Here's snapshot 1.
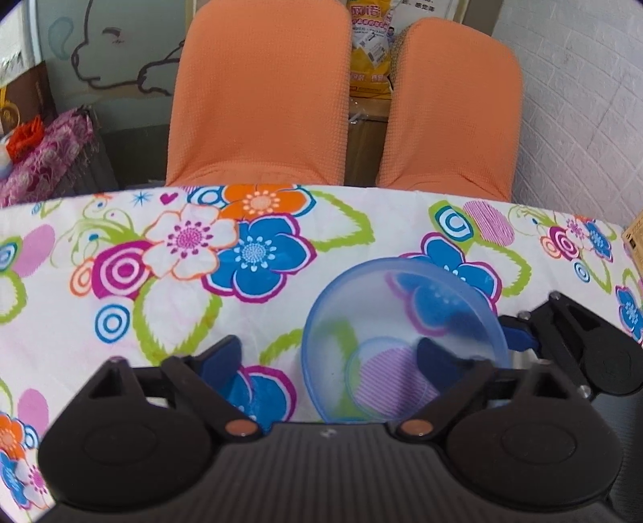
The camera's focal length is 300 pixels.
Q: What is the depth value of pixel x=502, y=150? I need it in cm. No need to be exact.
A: 63
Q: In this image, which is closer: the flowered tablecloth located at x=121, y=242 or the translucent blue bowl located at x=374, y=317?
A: translucent blue bowl
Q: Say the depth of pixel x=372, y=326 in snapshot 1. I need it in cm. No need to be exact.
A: 15
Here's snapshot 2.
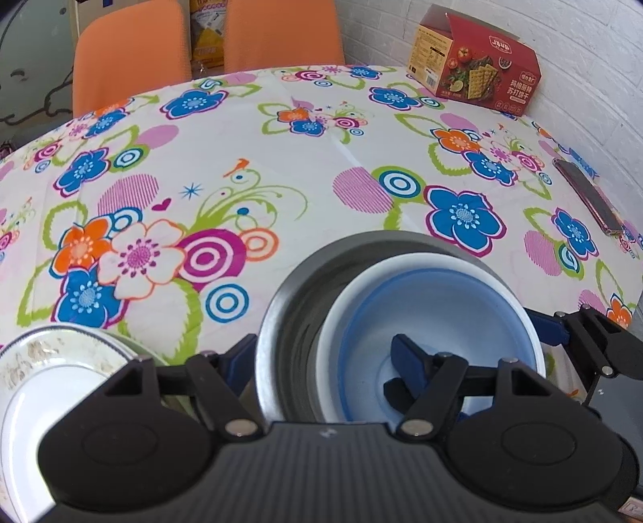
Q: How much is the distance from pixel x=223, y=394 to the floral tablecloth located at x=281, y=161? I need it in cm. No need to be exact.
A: 23
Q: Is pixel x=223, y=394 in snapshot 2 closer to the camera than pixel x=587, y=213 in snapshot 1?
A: Yep.
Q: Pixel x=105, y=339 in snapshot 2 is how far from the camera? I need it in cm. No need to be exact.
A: 11
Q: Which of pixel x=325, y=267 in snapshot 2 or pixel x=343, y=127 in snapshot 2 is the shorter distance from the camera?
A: pixel x=325, y=267 in snapshot 2
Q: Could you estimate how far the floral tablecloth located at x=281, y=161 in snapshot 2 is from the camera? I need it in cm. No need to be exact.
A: 26
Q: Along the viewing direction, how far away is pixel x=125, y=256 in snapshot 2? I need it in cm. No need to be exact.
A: 18
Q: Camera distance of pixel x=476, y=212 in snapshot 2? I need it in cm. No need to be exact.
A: 25
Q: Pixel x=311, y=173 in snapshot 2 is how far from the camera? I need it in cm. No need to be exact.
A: 25
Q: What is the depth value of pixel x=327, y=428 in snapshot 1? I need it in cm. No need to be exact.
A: 6
